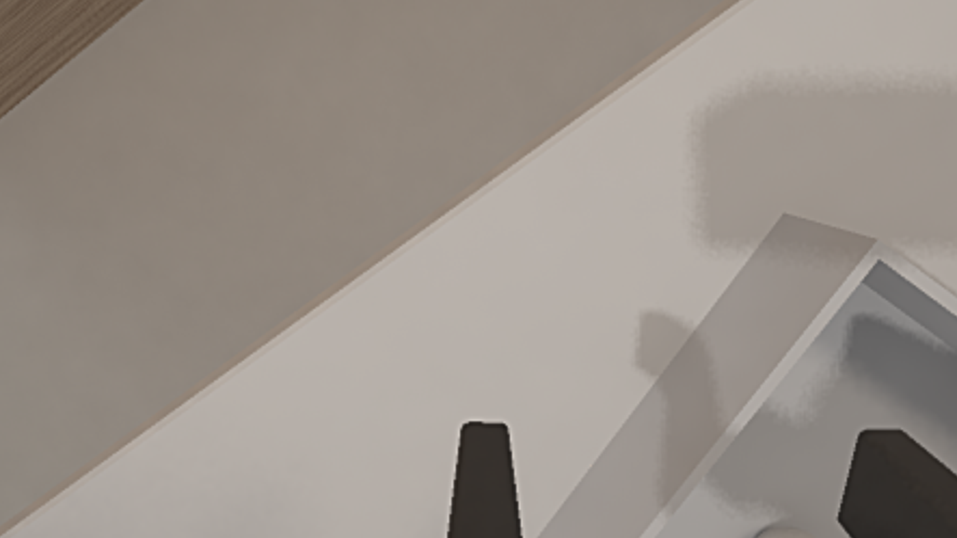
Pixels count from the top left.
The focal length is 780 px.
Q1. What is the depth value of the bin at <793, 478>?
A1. about 251 mm

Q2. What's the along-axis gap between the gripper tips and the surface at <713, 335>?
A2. about 120 mm

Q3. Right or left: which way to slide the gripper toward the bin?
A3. right

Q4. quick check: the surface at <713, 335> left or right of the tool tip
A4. right

